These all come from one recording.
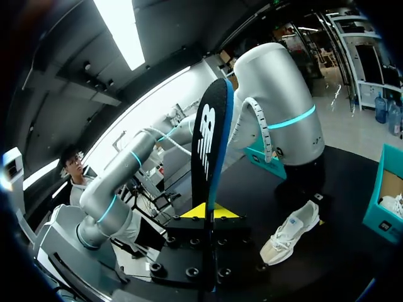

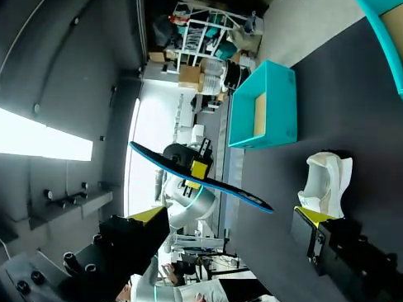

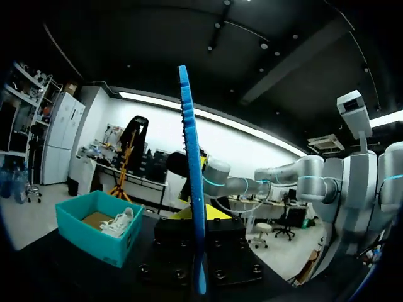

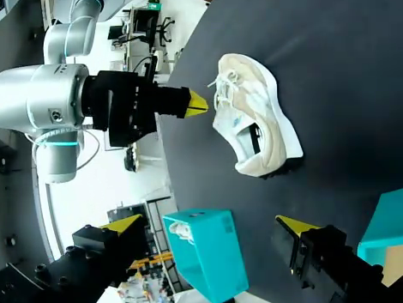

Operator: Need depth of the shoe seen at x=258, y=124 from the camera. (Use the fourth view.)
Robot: 0.28 metres
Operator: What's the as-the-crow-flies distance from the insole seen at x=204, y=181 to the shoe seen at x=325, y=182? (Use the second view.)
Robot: 0.33 metres
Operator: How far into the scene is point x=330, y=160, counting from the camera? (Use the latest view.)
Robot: 0.24 metres
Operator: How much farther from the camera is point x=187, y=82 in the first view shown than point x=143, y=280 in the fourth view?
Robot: 1.78 metres
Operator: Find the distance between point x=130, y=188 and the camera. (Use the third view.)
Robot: 2.89 metres
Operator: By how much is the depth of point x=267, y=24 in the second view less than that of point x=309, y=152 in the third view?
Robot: 1.43 metres
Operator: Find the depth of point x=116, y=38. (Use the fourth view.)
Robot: 3.59 metres
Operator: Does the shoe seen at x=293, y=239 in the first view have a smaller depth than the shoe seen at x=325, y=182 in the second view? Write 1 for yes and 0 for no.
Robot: 1
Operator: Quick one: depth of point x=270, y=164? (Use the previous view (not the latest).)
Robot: 3.75 metres
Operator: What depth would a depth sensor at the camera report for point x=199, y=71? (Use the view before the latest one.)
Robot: 2.63 metres
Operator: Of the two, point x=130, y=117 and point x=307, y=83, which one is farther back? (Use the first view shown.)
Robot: Point x=130, y=117
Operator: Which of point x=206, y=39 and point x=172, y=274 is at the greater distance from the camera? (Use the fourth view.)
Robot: Point x=172, y=274
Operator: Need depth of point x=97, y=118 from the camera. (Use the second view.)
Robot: 3.99 metres
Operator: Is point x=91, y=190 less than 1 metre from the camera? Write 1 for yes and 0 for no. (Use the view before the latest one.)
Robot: 0
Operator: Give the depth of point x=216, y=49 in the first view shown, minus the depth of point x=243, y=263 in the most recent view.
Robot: 3.49 metres
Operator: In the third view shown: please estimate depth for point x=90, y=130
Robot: 2.46 metres
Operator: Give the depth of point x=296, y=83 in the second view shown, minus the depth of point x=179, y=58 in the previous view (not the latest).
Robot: -1.68 metres
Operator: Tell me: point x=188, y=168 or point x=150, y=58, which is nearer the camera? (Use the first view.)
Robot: Point x=188, y=168
